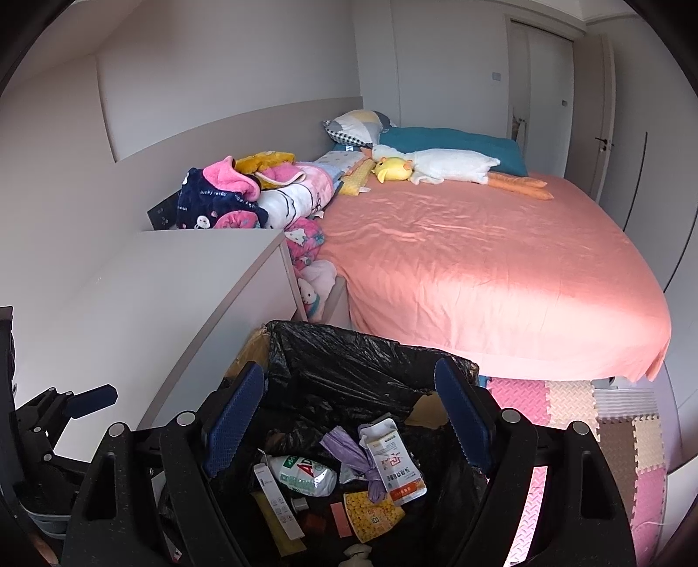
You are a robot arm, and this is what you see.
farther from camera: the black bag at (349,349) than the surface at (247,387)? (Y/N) Y.
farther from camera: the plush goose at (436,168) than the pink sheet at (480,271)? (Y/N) Y.
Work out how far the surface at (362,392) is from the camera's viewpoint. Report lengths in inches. Around 16.9 in.
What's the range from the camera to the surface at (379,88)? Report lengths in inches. Around 85.1 in.
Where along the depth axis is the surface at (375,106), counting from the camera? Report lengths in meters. Around 2.305 m.
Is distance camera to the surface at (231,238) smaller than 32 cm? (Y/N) N.
